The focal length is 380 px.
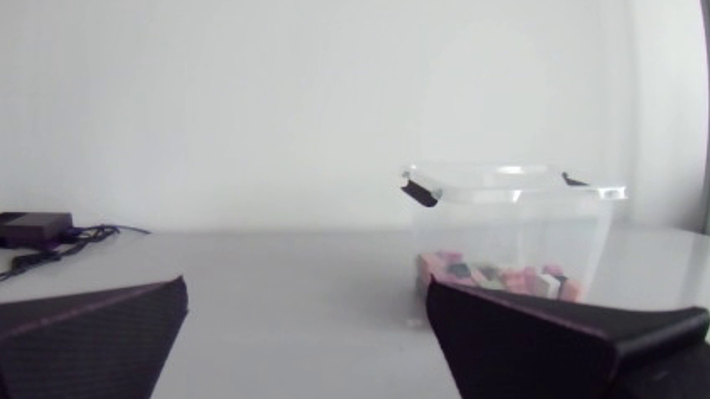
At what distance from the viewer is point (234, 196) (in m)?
0.78

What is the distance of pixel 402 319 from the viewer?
0.46 metres

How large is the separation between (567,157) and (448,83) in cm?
38.5

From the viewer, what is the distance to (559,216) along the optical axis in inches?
15.82

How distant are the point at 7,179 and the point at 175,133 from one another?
0.52 meters

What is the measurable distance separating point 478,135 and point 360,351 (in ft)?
1.95

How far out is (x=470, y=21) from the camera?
2.511ft

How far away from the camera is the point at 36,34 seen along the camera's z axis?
0.61 meters

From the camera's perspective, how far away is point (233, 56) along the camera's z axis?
712mm

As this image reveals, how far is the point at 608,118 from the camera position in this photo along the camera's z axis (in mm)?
872

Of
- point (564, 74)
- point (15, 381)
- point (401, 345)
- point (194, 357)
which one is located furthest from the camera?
point (564, 74)

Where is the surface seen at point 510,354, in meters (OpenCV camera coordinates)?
(0.032, 0.031, 0.068)

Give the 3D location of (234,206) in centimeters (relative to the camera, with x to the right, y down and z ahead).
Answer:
(-25.5, 1.5, 78.3)

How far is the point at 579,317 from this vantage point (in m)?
0.06

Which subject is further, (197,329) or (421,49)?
(421,49)

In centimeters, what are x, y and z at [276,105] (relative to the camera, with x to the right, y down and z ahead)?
(-15.7, -19.3, 74.9)

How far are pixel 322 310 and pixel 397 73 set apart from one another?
517 millimetres

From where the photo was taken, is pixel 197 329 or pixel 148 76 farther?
pixel 148 76

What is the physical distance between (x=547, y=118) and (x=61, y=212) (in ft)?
3.82

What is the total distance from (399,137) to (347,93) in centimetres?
14.4

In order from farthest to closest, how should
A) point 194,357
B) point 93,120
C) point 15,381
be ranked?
point 93,120, point 194,357, point 15,381

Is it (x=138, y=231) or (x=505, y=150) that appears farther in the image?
(x=505, y=150)

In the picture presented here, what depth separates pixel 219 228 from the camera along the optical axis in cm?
78.8
